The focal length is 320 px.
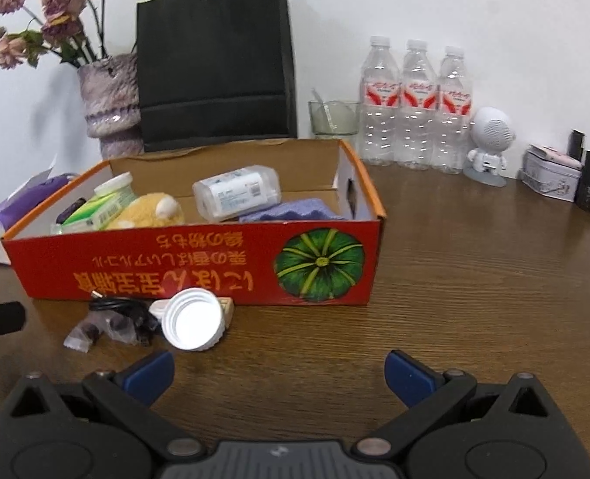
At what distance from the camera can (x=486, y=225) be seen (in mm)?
346

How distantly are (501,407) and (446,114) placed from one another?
511mm

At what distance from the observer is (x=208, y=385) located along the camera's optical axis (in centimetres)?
17.3

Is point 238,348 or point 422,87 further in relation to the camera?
point 422,87

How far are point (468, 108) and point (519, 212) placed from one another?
189mm

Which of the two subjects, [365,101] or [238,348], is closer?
[238,348]

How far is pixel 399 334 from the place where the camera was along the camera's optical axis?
20.5 cm

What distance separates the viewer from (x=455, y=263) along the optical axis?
0.907ft

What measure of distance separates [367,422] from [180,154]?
37.3cm

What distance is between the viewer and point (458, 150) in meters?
0.503

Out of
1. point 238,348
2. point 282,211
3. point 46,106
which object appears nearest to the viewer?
point 238,348

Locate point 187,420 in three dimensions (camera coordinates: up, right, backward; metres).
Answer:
(-0.099, -0.059, -0.151)

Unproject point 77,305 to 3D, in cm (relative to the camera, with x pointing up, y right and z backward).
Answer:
(-5.4, -19.3, -23.5)

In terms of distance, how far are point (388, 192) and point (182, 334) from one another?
0.331 meters

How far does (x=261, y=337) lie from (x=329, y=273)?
62 millimetres

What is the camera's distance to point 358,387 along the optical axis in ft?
0.559

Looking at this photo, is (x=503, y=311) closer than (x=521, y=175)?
Yes

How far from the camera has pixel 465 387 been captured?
73 millimetres

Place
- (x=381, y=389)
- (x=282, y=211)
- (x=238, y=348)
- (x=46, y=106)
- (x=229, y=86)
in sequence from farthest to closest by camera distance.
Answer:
(x=46, y=106), (x=229, y=86), (x=282, y=211), (x=238, y=348), (x=381, y=389)

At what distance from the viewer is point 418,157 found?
1.723ft

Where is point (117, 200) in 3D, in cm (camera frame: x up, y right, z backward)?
(3.9, -15.9, -26.0)

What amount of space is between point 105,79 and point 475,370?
0.636 m

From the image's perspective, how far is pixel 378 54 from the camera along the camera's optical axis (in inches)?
17.77
